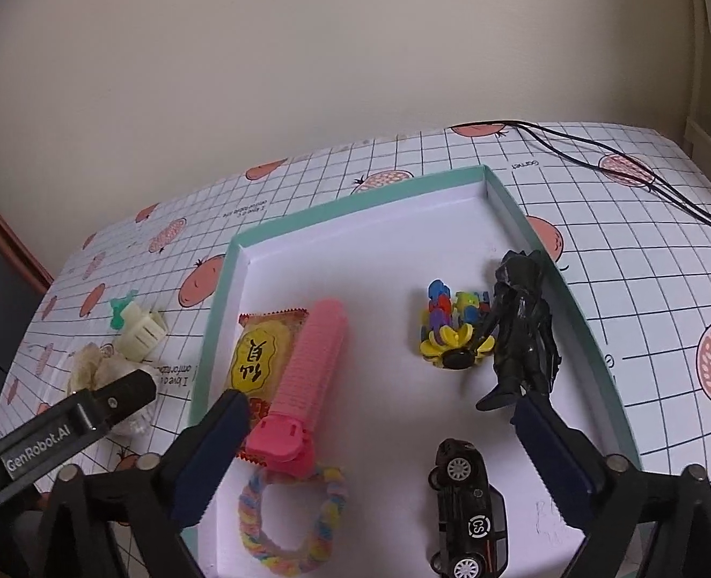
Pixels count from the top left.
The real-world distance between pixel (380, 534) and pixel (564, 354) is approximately 0.138 meters.
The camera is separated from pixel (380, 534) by 0.130 meters.
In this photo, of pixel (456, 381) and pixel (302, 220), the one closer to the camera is pixel (456, 381).
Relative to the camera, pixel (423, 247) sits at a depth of 0.241 meters.
